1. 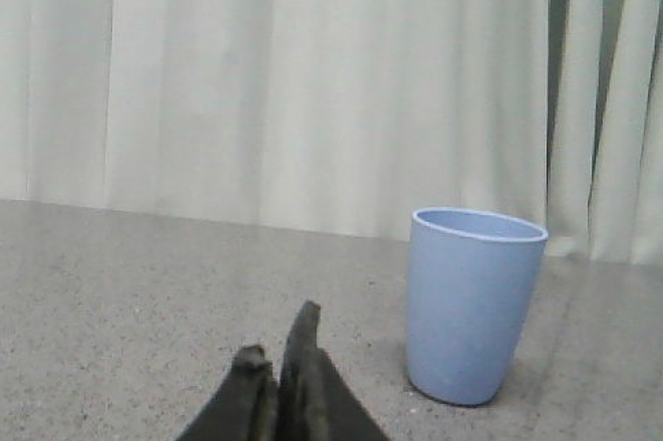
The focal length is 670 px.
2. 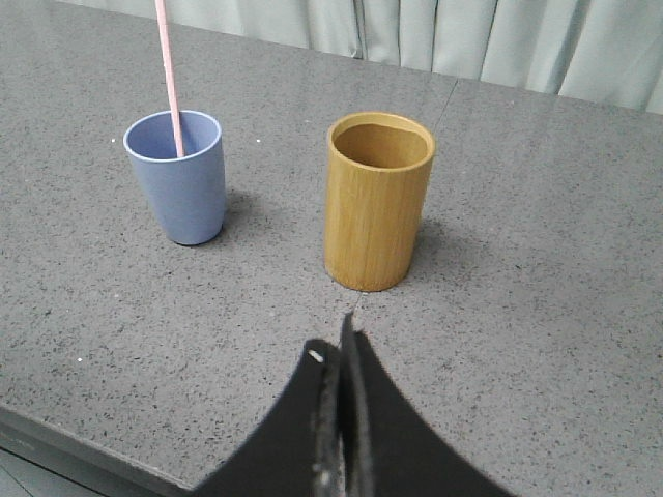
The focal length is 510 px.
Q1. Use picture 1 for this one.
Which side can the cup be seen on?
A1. right

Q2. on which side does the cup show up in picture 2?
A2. left

